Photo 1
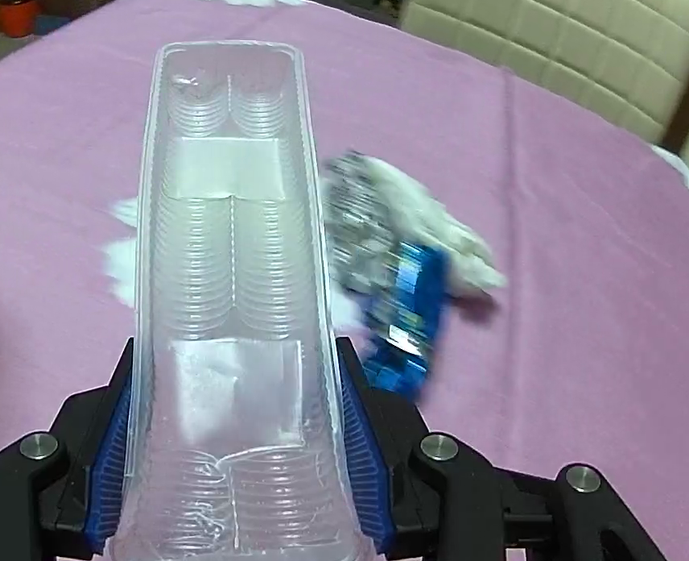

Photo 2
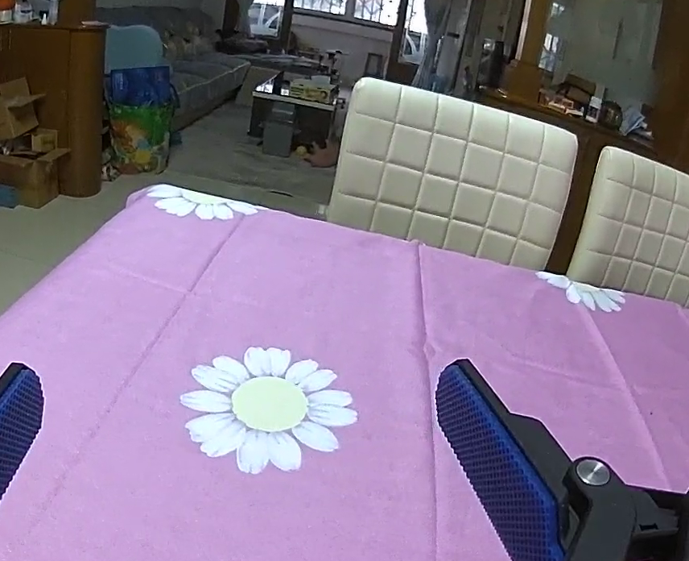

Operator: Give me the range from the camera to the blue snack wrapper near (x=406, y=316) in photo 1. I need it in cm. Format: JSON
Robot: {"value_cm": 18.4}
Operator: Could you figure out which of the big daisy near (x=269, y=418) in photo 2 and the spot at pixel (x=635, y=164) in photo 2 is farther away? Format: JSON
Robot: {"value": "spot at pixel (x=635, y=164) in photo 2"}
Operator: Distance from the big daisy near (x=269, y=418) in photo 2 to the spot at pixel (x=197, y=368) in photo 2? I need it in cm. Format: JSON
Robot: {"value_cm": 7.7}
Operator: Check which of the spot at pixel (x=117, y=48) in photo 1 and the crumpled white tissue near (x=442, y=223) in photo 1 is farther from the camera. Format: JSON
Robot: {"value": "spot at pixel (x=117, y=48) in photo 1"}
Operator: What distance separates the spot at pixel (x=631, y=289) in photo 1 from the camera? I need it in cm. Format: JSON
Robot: {"value_cm": 28.8}
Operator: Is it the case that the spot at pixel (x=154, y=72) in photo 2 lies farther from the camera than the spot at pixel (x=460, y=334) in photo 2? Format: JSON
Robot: {"value": true}
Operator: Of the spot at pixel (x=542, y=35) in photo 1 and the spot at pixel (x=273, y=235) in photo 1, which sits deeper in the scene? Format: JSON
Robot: {"value": "spot at pixel (x=542, y=35) in photo 1"}
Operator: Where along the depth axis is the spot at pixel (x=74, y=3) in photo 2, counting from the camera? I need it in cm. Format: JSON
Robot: {"value_cm": 176.4}
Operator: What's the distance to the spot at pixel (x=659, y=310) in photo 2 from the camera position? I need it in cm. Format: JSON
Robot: {"value_cm": 69.9}
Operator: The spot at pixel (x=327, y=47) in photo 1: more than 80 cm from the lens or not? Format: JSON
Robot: {"value": false}
